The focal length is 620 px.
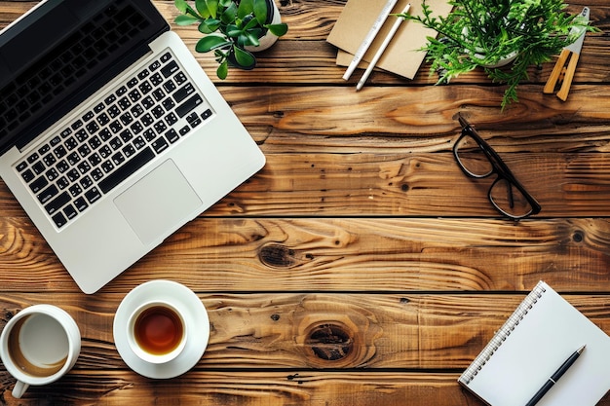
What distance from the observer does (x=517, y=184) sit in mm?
1088

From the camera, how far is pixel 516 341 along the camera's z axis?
107cm

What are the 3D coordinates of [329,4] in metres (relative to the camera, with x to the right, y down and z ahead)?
(0.05, -0.36, 1.13)

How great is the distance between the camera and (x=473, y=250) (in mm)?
1109

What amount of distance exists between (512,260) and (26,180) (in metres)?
0.85

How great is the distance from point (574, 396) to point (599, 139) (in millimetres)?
455

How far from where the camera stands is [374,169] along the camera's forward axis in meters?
1.12

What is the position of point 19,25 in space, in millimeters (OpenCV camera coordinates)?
(-463, -288, 1012)

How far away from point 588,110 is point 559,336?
0.41 metres

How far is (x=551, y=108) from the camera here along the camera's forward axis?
44.1 inches

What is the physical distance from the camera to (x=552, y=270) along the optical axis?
1.11 metres

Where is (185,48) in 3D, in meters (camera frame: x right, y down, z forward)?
(-0.20, -0.26, 1.06)

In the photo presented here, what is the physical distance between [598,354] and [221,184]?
0.71 meters

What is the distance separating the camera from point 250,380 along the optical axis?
110 cm

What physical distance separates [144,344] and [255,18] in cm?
57

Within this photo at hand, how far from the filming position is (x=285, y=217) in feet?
3.67

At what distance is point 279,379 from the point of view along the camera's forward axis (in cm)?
110

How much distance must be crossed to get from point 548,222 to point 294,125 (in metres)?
0.49
